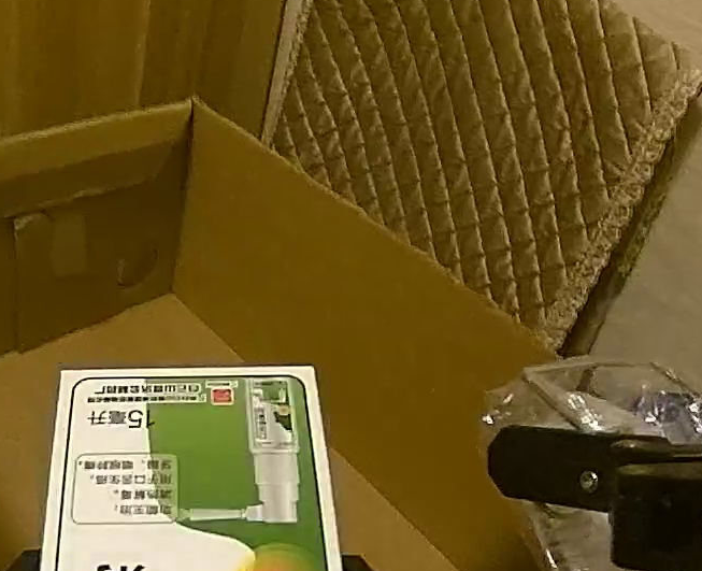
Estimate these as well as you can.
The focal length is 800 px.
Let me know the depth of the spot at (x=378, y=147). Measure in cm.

approximately 80.9 centimetres

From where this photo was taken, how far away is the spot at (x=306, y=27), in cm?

approximately 80.6 centimetres

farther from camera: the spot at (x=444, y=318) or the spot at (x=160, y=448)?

the spot at (x=444, y=318)

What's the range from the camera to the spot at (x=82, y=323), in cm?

approximately 43.0 centimetres

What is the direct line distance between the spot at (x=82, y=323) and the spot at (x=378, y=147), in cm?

approximately 45.0 centimetres

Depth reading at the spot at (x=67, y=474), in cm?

approximately 12.0 centimetres

